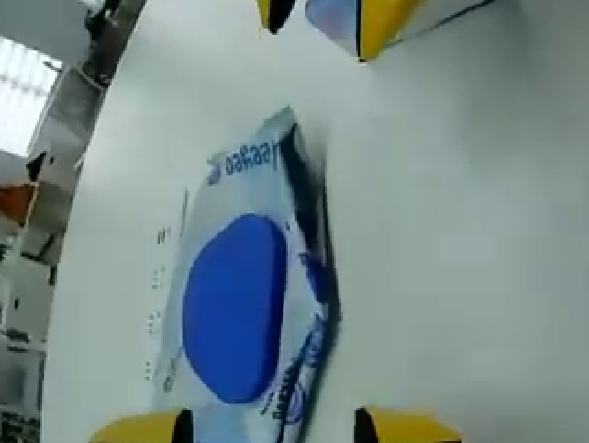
The z-distance from the camera to the large blue oval lid at column 230, row 318 is 21.9 centimeters.
The span of the large blue oval lid at column 230, row 318 along its longest direction is 11.0 centimeters.
